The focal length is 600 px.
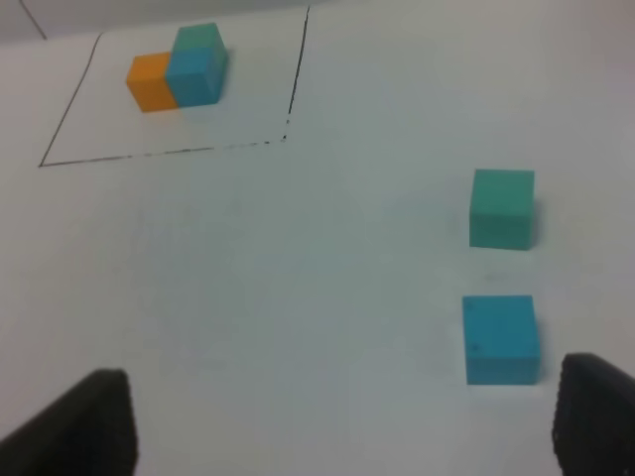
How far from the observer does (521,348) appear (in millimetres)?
331

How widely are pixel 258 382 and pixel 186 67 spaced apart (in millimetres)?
312

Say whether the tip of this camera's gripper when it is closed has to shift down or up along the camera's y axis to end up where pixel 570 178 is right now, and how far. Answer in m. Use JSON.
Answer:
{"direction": "up", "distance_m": 0.073}

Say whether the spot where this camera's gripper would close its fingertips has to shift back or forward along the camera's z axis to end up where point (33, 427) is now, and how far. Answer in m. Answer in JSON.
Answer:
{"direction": "back", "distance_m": 0.027}

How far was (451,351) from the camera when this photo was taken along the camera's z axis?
372 millimetres

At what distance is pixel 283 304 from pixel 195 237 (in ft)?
0.34

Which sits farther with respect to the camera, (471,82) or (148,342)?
(471,82)

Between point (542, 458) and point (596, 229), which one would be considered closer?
point (542, 458)

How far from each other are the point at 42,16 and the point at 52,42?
29mm

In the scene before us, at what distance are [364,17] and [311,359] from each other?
1.278 feet

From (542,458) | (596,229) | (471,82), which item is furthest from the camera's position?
(471,82)

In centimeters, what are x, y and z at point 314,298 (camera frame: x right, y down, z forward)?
(-0.4, 4.1, 41.5)

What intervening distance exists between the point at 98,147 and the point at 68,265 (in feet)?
0.46

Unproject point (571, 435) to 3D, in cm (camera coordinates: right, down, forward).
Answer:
(4.7, 3.7, 11.4)

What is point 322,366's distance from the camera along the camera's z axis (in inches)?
15.01

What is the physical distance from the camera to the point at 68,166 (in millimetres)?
559

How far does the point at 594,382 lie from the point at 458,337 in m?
0.28

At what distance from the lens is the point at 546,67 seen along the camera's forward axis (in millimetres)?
522

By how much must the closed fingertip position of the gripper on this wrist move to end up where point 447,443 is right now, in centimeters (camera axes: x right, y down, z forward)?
(6.9, 8.4, 21.7)

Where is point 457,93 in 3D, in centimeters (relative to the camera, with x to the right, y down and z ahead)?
(11.9, -12.5, 52.2)

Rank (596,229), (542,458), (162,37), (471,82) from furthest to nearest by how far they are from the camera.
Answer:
(162,37) → (471,82) → (596,229) → (542,458)

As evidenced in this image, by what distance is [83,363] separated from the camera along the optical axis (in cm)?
41.7

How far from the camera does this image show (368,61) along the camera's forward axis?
1.886ft

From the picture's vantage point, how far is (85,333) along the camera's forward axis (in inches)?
17.04

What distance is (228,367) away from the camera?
1.292ft

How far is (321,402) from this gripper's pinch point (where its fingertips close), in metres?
0.26

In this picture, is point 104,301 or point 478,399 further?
point 104,301
